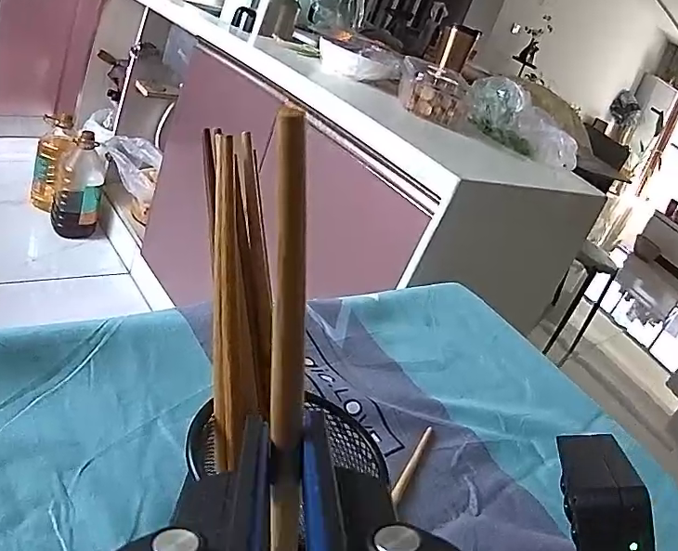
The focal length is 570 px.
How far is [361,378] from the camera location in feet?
1.469

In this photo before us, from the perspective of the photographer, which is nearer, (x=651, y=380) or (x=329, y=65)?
(x=329, y=65)

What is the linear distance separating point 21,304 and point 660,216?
452.9 cm

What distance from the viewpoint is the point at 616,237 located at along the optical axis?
5.194 metres

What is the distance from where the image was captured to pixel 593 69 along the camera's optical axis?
17.520ft

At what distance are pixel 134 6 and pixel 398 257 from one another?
1.343 meters

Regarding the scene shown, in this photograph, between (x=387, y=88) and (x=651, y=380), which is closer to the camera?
(x=387, y=88)

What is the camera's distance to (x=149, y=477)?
0.294 metres

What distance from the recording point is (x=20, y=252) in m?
1.521

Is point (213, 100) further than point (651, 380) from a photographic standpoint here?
No

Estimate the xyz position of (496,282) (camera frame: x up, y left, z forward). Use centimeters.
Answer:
(-1.1, -28.5, 101.0)

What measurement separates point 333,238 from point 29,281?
3.227 feet

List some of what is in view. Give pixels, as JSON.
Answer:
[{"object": "held chopstick", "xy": [288, 335]}]

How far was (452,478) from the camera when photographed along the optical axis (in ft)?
1.273

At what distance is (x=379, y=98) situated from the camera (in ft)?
3.462

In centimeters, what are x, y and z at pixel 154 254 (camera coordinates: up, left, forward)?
(6.0, 50.4, 151.5)

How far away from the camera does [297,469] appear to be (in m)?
0.113

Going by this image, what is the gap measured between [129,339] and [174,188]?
1.109 m
